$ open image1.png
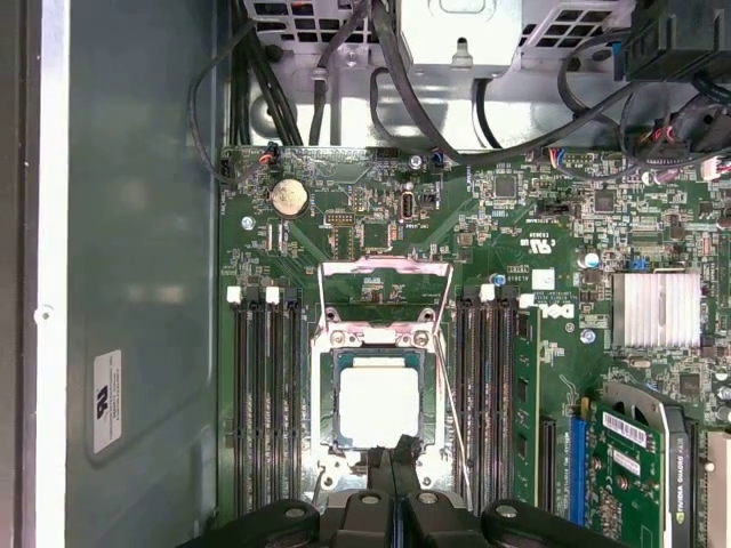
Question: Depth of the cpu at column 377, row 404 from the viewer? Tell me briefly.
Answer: 252 mm or so.

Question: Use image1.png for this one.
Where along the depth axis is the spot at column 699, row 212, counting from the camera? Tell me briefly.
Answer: Looks like 265 mm.

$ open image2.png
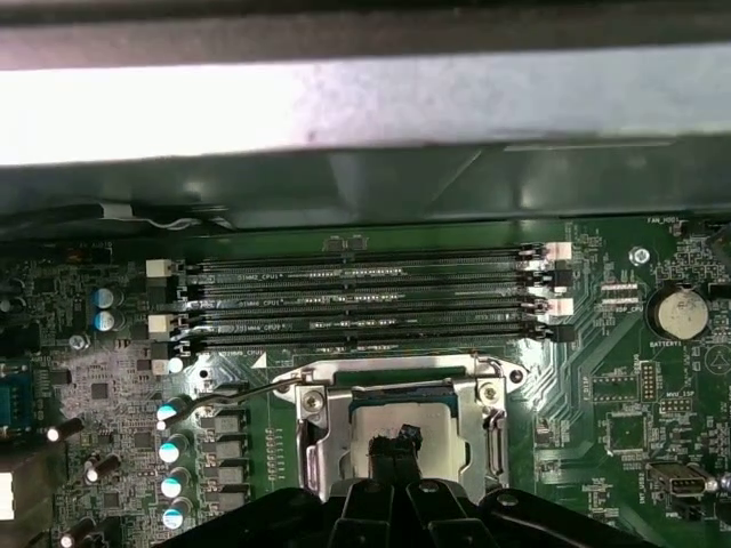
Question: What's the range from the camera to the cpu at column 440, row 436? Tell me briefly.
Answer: It's roughly 177 mm from the lens.

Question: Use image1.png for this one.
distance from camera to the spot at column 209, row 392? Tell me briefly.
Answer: The spot at column 209, row 392 sits about 251 mm away.

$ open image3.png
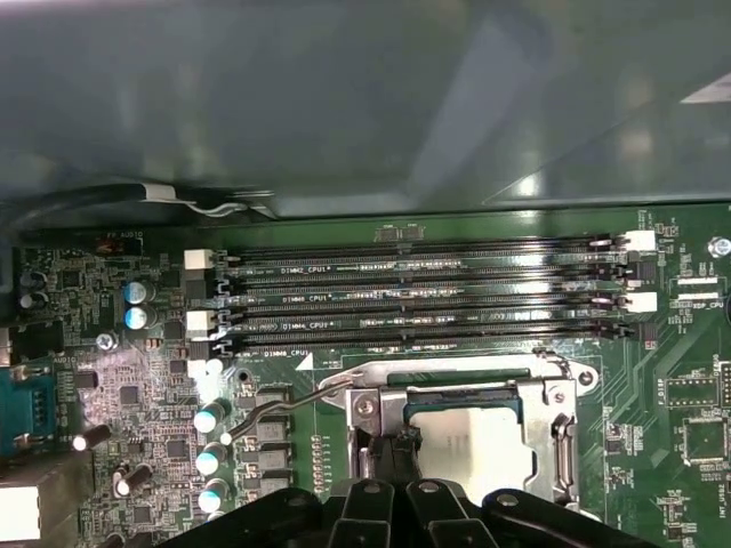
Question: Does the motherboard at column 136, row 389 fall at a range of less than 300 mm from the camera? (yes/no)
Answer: yes

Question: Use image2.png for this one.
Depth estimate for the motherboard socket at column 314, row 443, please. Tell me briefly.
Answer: It's 181 mm away.

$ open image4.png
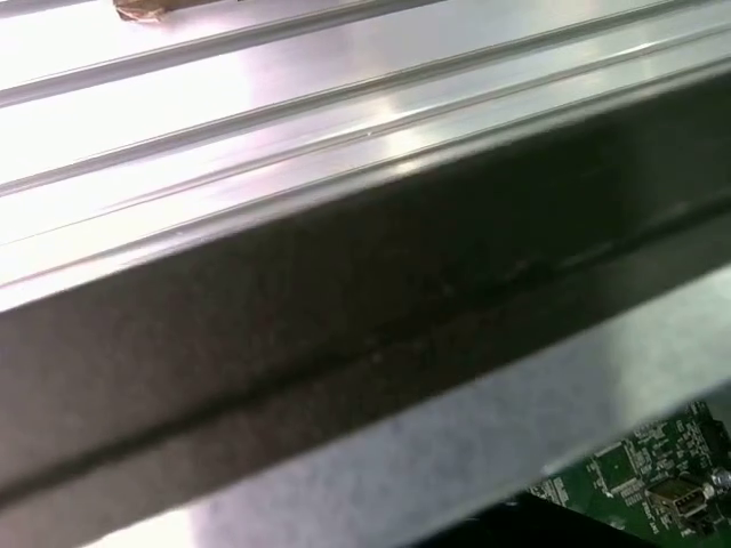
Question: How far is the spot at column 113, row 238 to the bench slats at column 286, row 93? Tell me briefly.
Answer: I'd say 98 mm.

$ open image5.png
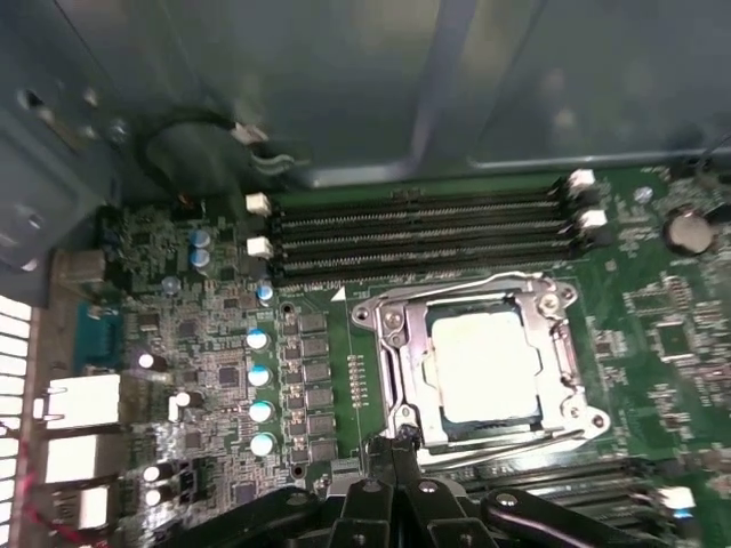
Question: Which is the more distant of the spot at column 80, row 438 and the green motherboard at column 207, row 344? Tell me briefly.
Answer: Looks like the green motherboard at column 207, row 344.

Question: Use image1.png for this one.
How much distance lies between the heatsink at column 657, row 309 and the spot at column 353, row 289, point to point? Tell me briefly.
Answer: Just about 174 mm.

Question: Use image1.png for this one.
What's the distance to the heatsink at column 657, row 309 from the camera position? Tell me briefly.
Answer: About 256 mm from the camera.

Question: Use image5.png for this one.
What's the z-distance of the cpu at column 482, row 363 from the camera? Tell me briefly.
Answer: Roughly 189 mm.

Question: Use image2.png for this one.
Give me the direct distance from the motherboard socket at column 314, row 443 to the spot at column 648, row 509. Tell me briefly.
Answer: 142 mm or so.

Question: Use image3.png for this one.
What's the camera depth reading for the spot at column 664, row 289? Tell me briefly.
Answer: Estimated at 169 mm.

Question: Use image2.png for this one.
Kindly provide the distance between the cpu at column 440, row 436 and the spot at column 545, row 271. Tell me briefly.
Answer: ~76 mm

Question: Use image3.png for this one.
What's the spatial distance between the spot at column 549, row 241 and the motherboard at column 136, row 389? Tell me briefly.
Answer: About 163 mm, straight-line.

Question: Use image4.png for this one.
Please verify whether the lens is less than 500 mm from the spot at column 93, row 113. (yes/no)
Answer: yes

